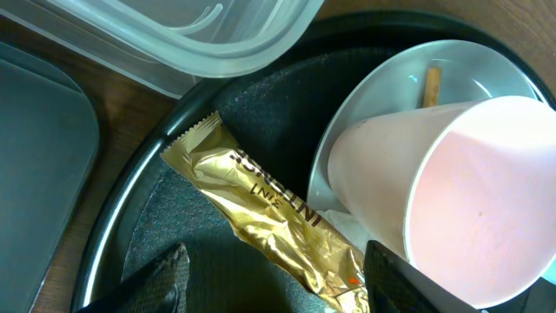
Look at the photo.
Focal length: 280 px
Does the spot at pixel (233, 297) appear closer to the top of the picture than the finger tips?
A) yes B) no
B) no
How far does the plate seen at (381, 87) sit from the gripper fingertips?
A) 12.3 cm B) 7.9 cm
A) 12.3 cm
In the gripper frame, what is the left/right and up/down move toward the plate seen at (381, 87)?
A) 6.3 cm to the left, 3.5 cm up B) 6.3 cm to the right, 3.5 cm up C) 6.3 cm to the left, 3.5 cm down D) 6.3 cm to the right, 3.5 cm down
B) 6.3 cm to the right, 3.5 cm up
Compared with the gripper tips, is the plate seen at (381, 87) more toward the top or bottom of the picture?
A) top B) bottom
A) top
